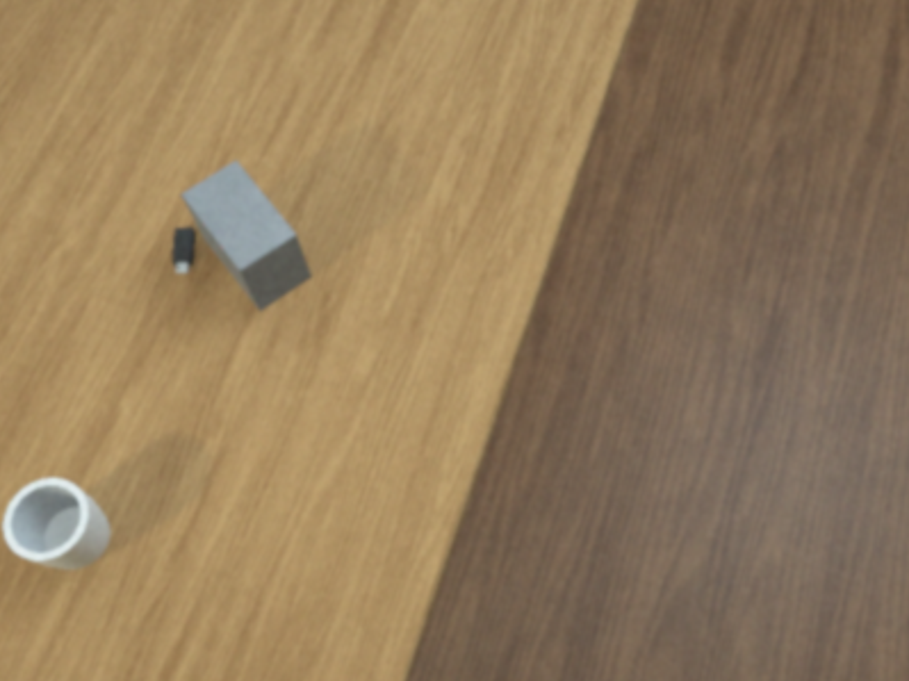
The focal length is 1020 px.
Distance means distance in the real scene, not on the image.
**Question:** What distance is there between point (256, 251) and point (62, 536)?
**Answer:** About 208mm.

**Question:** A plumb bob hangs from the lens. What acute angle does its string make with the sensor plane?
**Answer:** About 66 deg.

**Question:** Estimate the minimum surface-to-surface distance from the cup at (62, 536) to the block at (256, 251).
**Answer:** About 157mm.

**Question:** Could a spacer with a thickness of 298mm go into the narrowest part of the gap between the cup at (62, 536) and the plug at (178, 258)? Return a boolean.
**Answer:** False

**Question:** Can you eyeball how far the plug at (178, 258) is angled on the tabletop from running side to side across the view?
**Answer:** About 88 deg.

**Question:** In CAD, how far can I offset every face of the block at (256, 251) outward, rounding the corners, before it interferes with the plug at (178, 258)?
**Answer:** About 6mm.

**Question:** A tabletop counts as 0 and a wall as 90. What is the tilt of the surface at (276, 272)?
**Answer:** About 90 deg.

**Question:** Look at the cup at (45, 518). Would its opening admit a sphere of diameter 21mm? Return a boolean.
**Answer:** True

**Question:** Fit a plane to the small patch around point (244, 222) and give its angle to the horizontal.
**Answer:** About 0 deg.

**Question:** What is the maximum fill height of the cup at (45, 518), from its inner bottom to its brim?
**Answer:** About 40mm.

